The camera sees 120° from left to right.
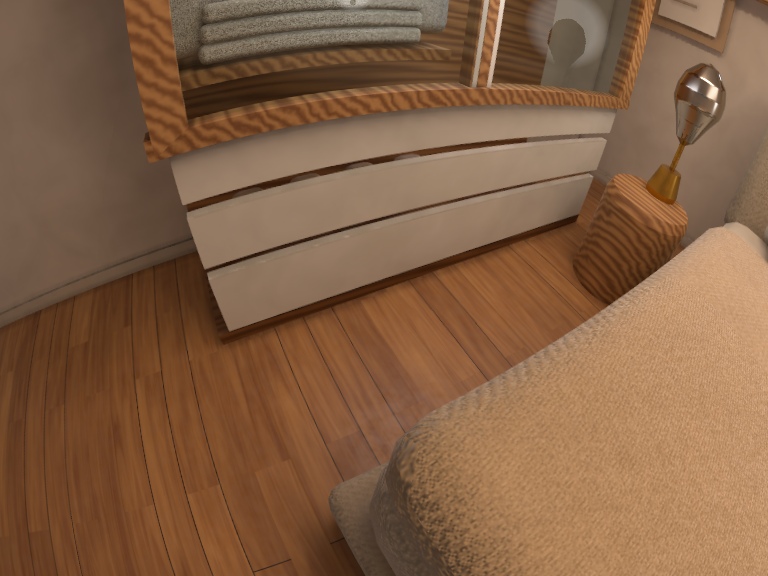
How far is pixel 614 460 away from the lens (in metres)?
0.34

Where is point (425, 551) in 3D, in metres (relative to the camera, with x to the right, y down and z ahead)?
(0.047, 0.299, 0.339)

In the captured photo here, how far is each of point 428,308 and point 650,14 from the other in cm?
191.4

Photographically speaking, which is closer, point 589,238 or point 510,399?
point 510,399

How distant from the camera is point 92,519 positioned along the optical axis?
0.80m

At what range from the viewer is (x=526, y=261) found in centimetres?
185.1

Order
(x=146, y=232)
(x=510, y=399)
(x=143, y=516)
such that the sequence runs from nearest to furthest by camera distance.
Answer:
(x=510, y=399) < (x=143, y=516) < (x=146, y=232)

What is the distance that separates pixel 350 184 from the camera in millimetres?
1161

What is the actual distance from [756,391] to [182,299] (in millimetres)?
1982

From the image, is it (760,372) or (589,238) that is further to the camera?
(589,238)

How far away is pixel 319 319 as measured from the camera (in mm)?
1512

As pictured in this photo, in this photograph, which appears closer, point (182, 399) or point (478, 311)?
point (182, 399)

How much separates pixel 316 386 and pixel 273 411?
0.18 m

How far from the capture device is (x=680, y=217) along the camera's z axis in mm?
1318

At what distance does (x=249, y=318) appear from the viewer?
1.34 meters

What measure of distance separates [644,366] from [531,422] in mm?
221

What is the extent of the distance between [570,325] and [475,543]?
1.48m

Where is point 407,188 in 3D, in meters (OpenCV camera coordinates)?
(0.085, -0.361, 1.291)

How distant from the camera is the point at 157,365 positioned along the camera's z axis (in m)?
1.28

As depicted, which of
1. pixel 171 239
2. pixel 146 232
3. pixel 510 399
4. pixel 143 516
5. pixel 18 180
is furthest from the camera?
pixel 171 239

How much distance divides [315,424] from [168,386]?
0.61 metres

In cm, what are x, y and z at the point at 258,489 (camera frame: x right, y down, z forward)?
(-40.3, 64.7, 100.3)

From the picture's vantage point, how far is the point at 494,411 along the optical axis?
1.303ft
